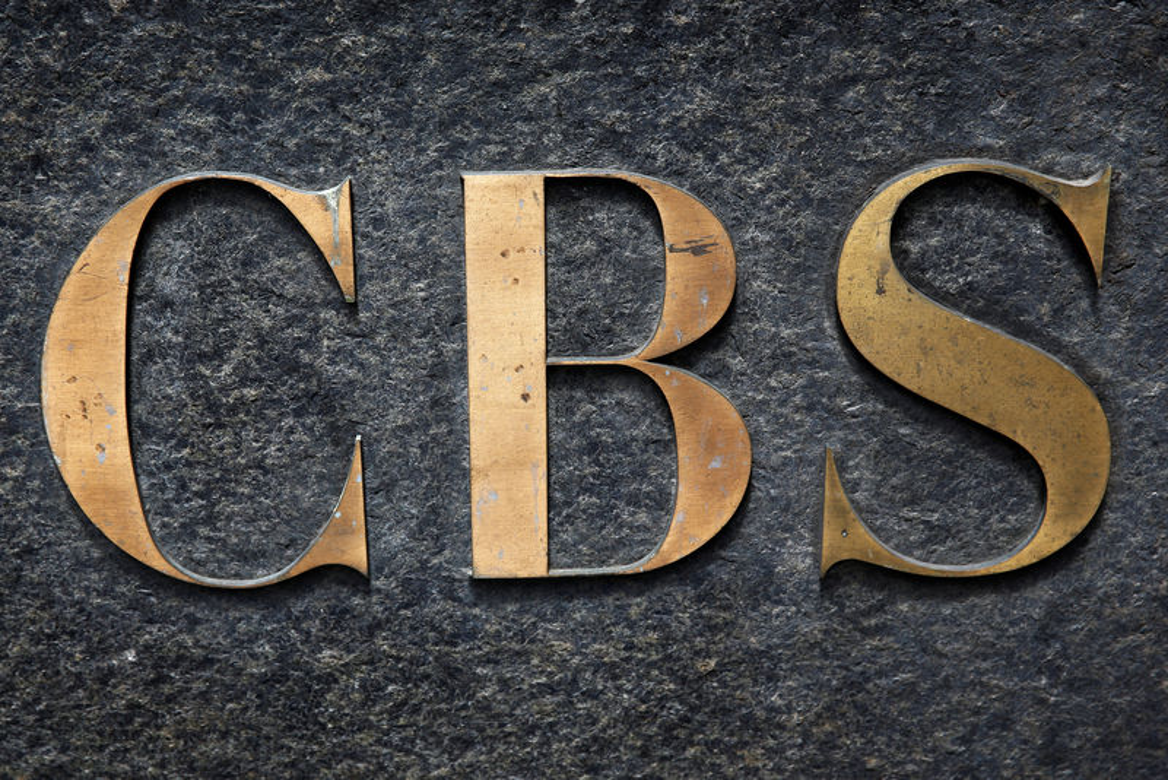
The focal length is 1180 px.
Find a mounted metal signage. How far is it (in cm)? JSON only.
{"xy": [523, 365], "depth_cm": 57.4}
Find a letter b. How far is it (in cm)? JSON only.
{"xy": [527, 370], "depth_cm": 57.4}
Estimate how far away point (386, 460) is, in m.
0.583
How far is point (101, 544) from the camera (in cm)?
58.5
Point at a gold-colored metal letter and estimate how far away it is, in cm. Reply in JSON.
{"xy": [973, 374], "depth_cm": 57.4}
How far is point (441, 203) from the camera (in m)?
0.575
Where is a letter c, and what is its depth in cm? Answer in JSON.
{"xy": [105, 395], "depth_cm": 57.1}
